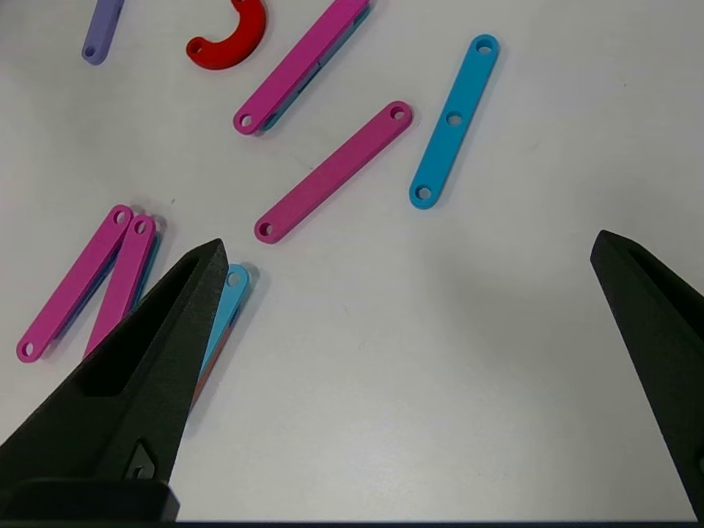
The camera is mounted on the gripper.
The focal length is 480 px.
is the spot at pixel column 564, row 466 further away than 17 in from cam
No.
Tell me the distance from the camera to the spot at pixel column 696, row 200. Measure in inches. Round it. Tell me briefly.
Close to 10 in.
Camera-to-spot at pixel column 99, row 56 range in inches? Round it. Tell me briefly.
15 in.
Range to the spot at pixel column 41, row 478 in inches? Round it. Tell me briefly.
3 in from the camera.
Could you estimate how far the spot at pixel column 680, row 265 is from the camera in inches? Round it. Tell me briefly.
I'd estimate 10 in.
